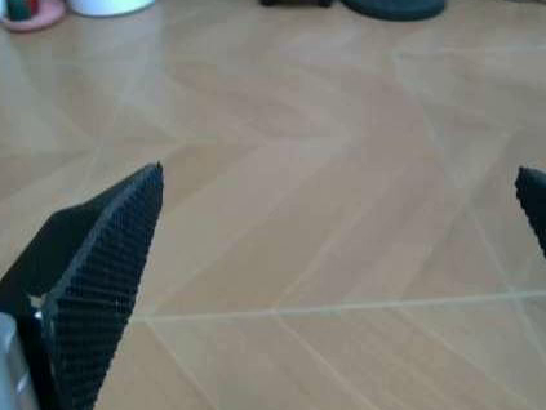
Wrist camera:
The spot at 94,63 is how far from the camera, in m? 1.295 m
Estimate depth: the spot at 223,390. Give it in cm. 59.2 cm
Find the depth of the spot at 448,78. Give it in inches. 46.0 in
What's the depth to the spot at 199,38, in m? 1.408 m
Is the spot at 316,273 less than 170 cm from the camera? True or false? true
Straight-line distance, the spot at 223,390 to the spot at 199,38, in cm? 103.6 cm
